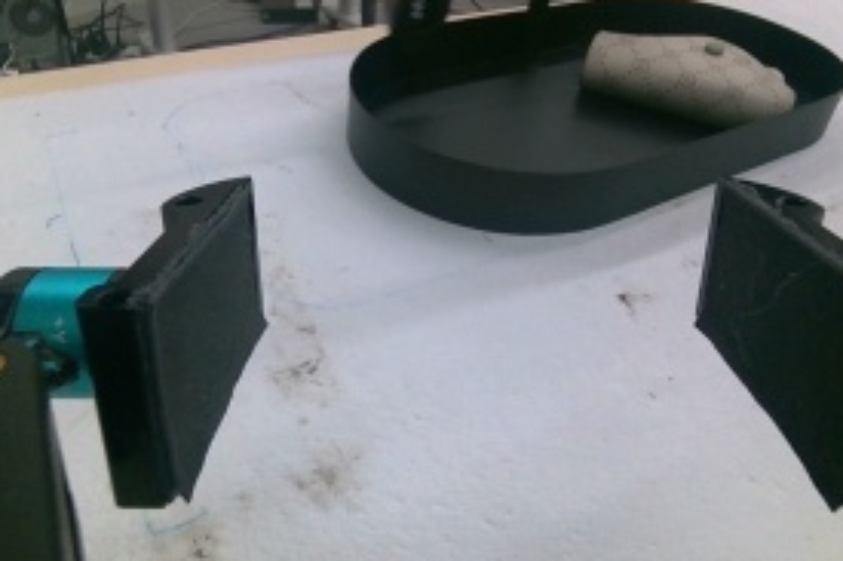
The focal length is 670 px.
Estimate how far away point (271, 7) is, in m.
2.141
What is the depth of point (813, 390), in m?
0.081
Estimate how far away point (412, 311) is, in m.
0.232
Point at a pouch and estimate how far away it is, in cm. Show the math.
Position in the image: (685, 78)
Edges: (587, 55), (791, 96)
Apparent size = √((791 − 587)² + (96 − 55)²) = 208 px
Actual size ≈ 10.5 cm
Distance from the camera = focal length × actual size / apparent size = 670 × 10.5 / 208 = 33.8 cm
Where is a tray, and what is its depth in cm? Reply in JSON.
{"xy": [495, 176], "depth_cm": 25.6}
